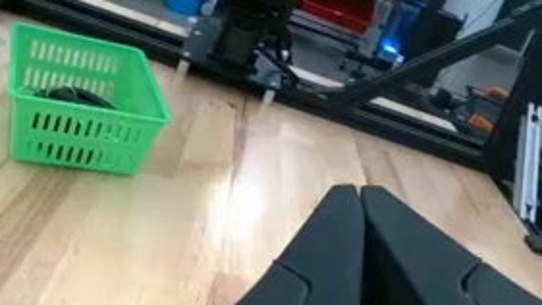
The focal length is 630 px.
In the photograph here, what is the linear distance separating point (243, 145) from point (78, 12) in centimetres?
30.5

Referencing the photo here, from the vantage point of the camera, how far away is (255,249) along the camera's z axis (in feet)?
1.513

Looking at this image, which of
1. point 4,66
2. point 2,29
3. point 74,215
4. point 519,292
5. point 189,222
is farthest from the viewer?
point 2,29

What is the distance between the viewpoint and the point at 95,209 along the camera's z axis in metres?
0.437

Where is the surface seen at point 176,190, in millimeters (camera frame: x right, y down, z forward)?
(-74, 29, 500)

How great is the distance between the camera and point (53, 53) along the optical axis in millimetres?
556

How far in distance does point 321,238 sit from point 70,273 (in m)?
0.320

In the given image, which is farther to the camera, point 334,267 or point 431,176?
point 431,176

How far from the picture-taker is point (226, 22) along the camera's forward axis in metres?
0.745

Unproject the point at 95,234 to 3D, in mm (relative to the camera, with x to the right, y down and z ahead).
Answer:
(-112, 52, 413)

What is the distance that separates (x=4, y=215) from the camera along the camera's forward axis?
397 mm

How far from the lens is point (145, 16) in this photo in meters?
0.839

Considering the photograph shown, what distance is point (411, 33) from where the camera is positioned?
13.864 ft

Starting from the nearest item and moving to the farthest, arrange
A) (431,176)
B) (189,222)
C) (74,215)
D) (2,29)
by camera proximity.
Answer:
(74,215)
(189,222)
(2,29)
(431,176)

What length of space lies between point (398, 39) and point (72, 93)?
402.3 cm

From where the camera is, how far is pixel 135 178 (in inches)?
19.44

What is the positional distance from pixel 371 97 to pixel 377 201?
69.8cm

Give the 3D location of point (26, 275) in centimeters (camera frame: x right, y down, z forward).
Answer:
(-13.6, 6.7, 35.9)

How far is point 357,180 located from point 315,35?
151.54 inches

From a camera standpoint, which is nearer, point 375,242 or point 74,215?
point 375,242

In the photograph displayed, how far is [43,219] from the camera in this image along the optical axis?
0.409 metres

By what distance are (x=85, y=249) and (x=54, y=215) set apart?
38 mm

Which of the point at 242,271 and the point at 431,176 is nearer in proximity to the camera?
the point at 242,271
